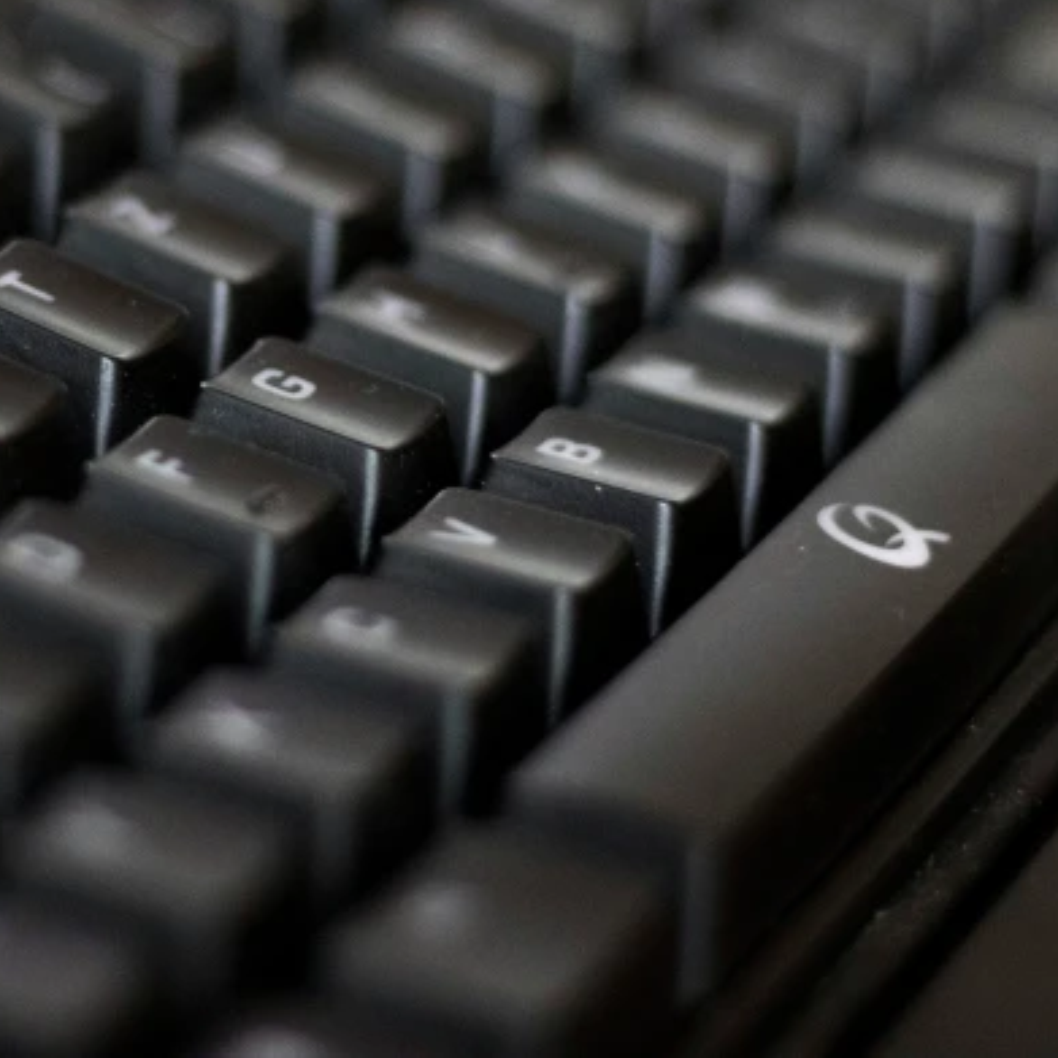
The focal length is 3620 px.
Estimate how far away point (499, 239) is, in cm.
25.4
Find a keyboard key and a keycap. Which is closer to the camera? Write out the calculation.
Keyboard key: at (515, 948), depth: about 19.8 cm
Keycap: at (859, 629), depth: about 22.5 cm
Compare the depths: 19.8 < 22.5
Answer: keyboard key
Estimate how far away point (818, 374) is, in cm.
24.7
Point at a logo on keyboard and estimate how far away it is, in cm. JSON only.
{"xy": [880, 534], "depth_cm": 23.4}
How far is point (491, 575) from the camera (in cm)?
22.0
